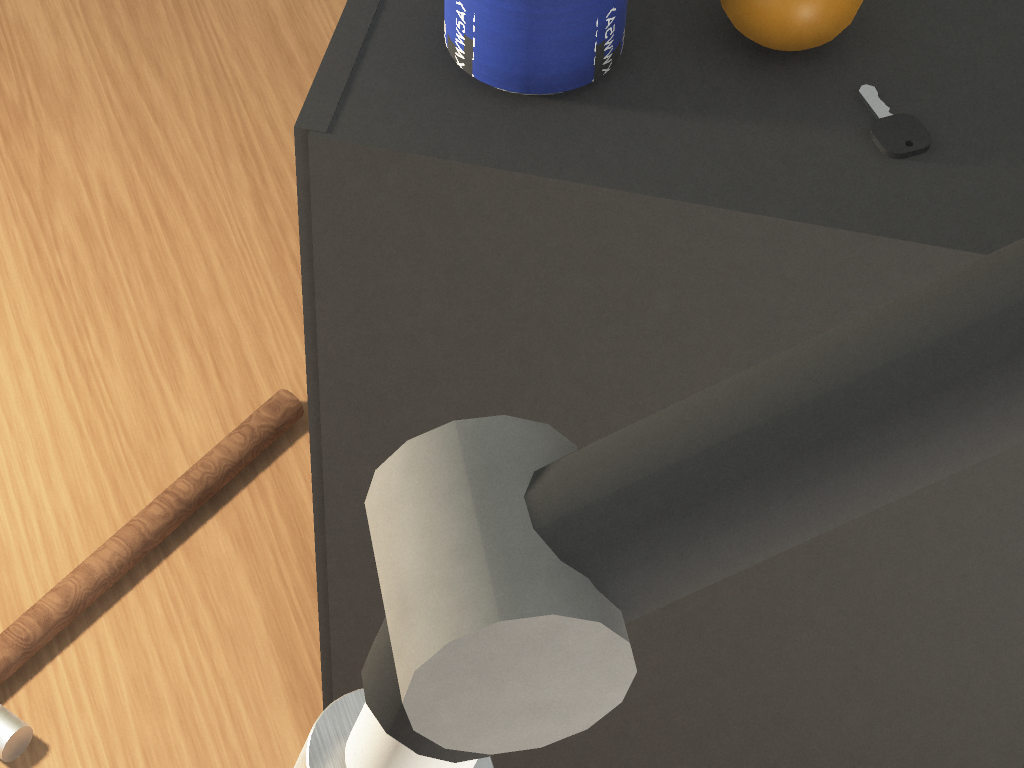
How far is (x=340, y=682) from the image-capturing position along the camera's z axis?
4.701 ft

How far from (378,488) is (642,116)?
1.009ft

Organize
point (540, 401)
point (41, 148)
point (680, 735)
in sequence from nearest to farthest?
point (540, 401)
point (680, 735)
point (41, 148)

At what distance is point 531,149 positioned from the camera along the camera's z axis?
43.30 inches

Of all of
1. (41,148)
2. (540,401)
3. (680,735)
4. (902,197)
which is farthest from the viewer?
(41,148)

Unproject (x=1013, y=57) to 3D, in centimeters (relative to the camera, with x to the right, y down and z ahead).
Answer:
(24.4, -15.9, 115.4)

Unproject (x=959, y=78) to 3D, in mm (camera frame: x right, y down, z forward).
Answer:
(216, -147, 1143)

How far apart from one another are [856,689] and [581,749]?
0.19 meters

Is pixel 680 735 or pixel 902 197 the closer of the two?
pixel 902 197

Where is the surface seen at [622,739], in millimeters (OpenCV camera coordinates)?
(66, 212, 1411)

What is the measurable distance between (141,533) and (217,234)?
12.25 inches

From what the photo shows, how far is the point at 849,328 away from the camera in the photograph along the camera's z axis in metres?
0.83

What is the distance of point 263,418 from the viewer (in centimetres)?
165.8

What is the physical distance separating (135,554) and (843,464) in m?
0.85

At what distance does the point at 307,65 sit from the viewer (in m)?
1.95

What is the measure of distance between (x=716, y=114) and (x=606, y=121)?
53mm

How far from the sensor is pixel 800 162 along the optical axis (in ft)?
3.61

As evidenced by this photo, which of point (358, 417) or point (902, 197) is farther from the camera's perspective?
point (358, 417)

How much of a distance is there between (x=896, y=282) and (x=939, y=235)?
1.24 inches

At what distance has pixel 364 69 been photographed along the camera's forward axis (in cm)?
113.3

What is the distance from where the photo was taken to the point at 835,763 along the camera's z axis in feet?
4.53

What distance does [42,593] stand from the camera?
1.58 meters

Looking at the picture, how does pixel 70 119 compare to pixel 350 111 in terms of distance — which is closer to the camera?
pixel 350 111
